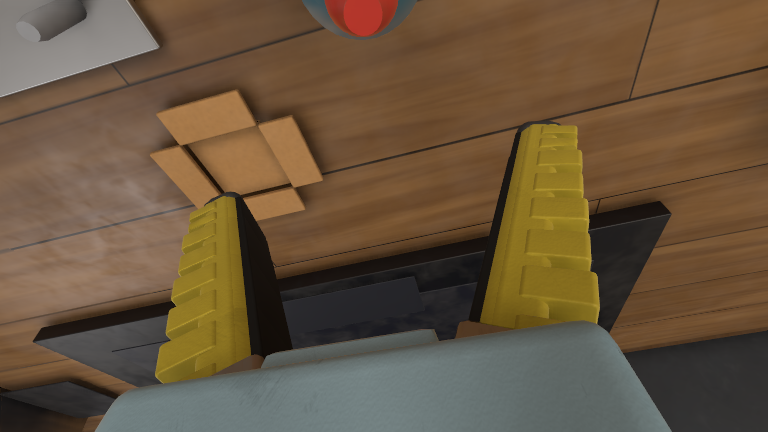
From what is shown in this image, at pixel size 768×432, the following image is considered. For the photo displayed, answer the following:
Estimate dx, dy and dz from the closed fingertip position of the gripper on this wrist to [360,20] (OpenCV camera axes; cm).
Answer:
(-0.5, -5.0, -3.3)

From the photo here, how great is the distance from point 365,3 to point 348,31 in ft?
0.070

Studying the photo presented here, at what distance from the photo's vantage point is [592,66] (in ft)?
1.032

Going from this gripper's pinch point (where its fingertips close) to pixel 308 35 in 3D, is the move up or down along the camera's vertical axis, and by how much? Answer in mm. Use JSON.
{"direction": "up", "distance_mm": 136}

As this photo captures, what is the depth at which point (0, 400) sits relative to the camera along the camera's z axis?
717mm

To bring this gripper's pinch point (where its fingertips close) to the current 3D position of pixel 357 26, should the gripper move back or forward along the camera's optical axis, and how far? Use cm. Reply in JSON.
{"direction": "back", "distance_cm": 3.2}

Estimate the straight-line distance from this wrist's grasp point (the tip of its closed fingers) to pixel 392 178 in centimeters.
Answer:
25.5

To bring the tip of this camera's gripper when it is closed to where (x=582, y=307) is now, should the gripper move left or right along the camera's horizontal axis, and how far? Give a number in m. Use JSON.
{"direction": "right", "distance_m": 0.038}

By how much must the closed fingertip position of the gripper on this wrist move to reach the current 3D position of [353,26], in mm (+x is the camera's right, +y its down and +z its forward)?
(-7, -49, -32)

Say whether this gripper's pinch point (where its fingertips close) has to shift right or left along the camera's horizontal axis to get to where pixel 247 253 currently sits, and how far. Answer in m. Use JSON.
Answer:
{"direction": "left", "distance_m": 0.039}

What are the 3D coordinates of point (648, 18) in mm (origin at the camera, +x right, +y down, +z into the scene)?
(222, -165, 288)

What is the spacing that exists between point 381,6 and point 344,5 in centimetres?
1.3

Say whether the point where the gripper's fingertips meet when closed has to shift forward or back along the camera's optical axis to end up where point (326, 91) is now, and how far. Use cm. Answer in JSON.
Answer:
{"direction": "forward", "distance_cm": 17.4}

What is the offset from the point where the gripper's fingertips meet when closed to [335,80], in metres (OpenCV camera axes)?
(-0.041, -0.110, 0.167)

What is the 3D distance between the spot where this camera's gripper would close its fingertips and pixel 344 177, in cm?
25.2

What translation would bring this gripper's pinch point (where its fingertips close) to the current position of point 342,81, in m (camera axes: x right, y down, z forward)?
(-0.035, -0.110, 0.169)

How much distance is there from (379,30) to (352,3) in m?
0.023

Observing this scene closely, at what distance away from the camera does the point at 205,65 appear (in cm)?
29.1

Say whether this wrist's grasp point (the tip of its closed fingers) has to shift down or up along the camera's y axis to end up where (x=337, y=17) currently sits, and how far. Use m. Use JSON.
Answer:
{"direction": "up", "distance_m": 0.057}

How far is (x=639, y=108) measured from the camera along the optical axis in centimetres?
34.9
